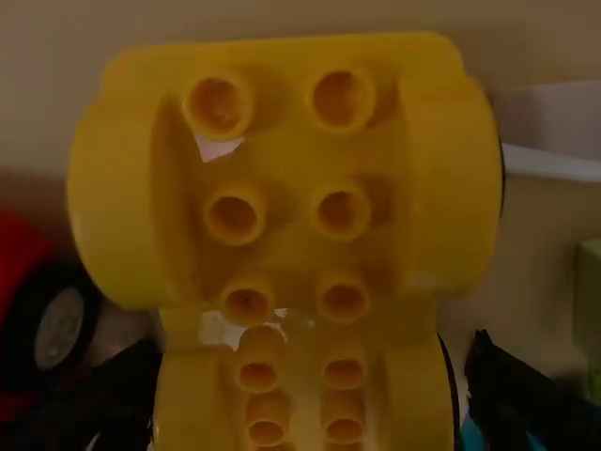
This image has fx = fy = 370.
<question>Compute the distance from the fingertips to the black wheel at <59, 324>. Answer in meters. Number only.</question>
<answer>0.06</answer>
